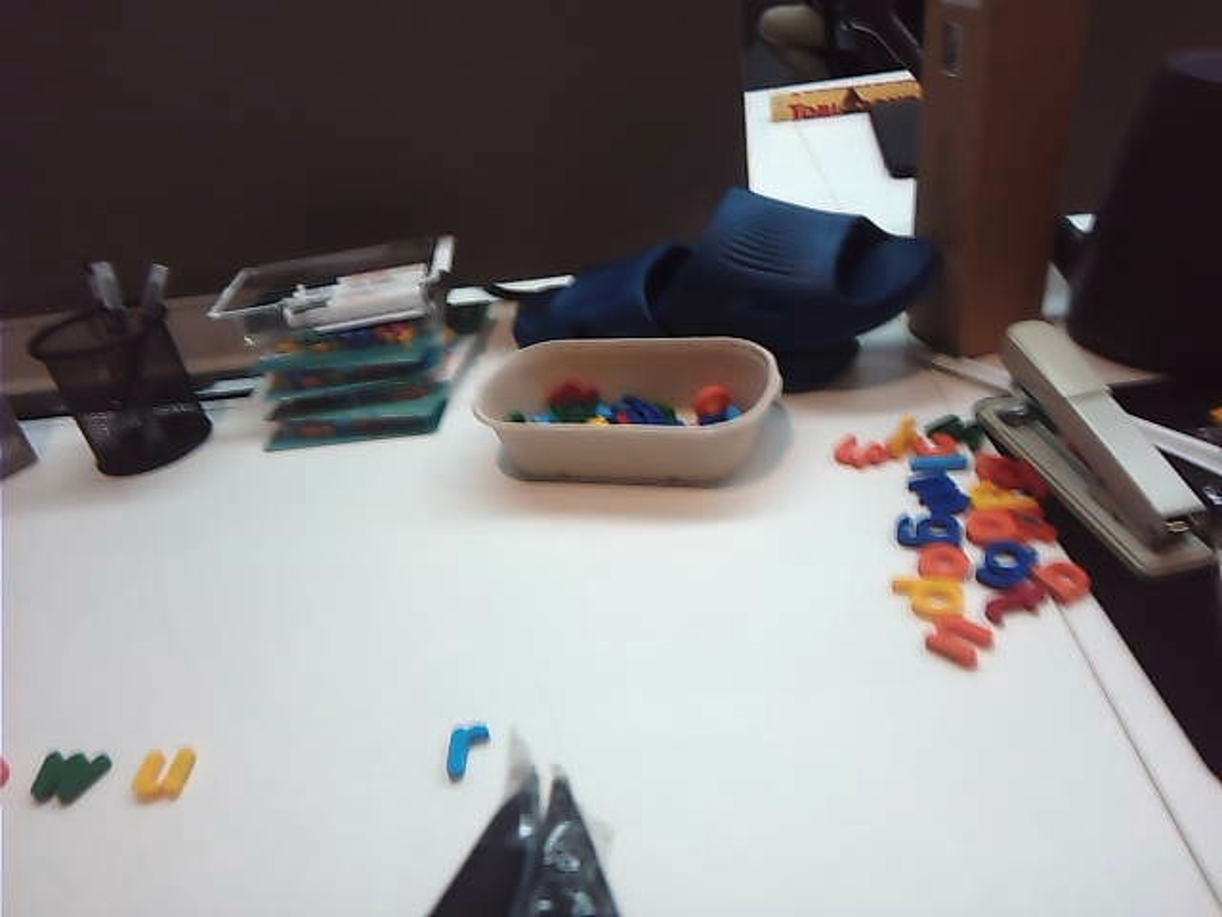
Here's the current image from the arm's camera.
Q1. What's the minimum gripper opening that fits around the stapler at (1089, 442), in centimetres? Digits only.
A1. 5

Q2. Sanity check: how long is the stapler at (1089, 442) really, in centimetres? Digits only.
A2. 15

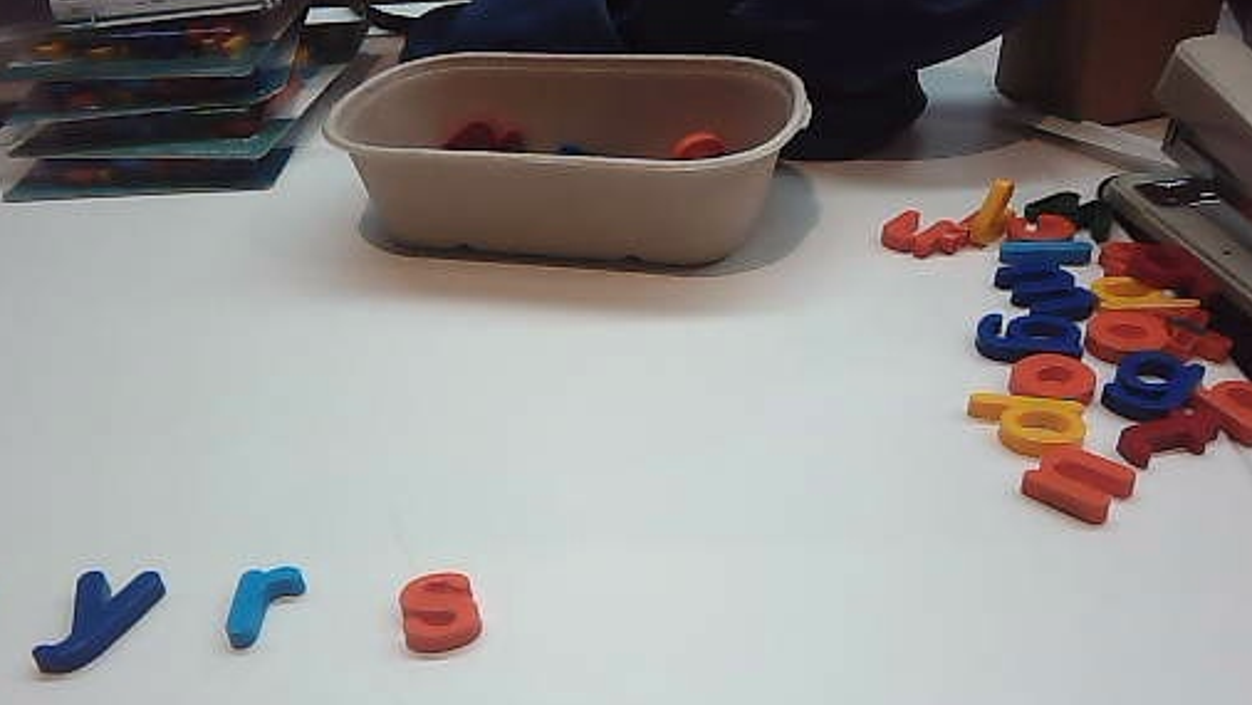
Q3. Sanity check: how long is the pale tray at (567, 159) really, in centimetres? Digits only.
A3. 16

